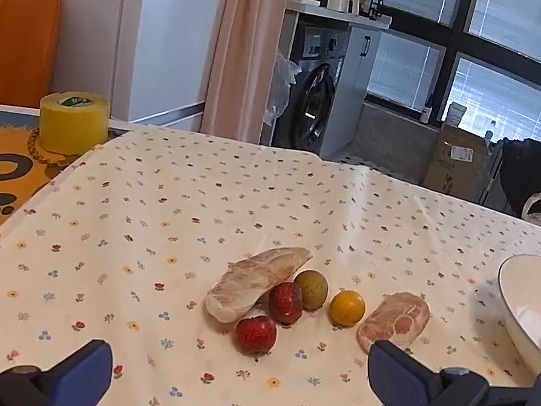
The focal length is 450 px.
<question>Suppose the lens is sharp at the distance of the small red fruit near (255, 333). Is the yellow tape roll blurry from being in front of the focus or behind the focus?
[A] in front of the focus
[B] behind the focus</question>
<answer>B</answer>
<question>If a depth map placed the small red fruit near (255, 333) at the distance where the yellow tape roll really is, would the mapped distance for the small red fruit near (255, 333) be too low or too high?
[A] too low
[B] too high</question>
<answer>B</answer>
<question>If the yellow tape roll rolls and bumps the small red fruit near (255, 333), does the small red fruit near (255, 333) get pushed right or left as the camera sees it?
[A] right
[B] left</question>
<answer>A</answer>
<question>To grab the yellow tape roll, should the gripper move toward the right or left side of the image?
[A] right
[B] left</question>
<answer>B</answer>
